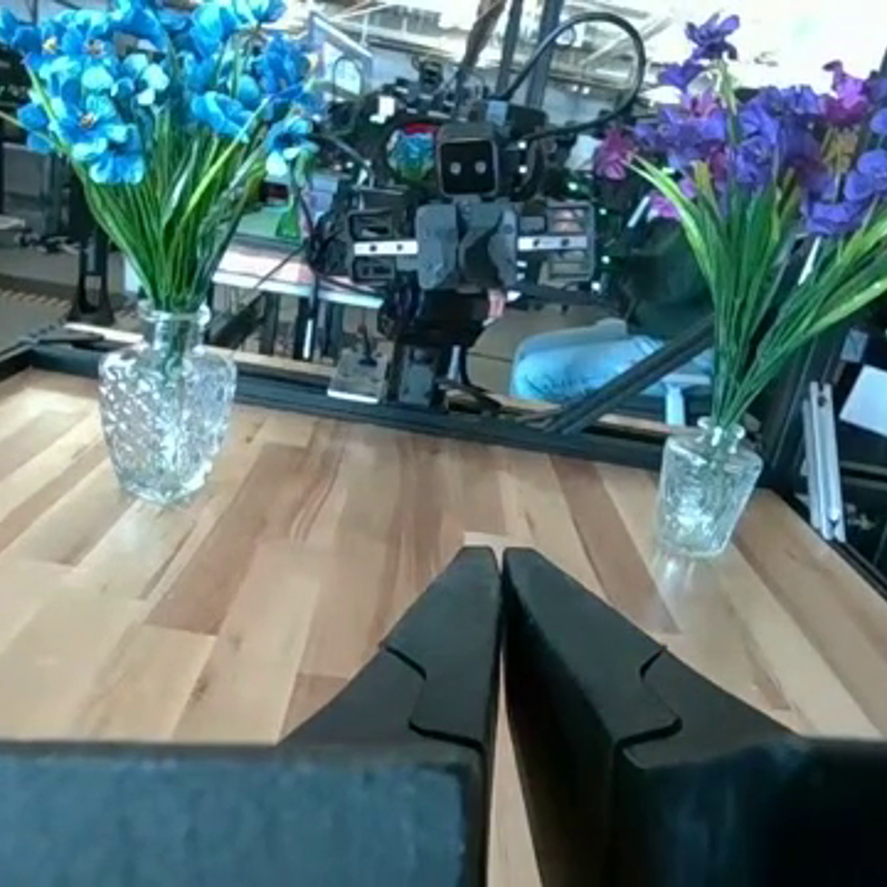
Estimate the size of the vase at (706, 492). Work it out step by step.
Physical size ≈ 9.5 cm
Edges: (697, 556), (717, 426)
Size in pixels = sqrt((717 - 697)^2 + (556 - 426)^2) = 132 px
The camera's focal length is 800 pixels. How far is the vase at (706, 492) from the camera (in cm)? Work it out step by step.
Depth = focal length * physical size / size in pixels = 800 * 9.5 / 132 = 57.6 cm
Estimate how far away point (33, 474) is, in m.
0.536
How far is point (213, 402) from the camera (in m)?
0.525
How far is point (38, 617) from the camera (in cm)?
39.1
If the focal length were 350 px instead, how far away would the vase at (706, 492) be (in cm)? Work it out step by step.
Depth = focal length * physical size / size in pixels = 350 * 9.5 / 132 = 25.2 cm
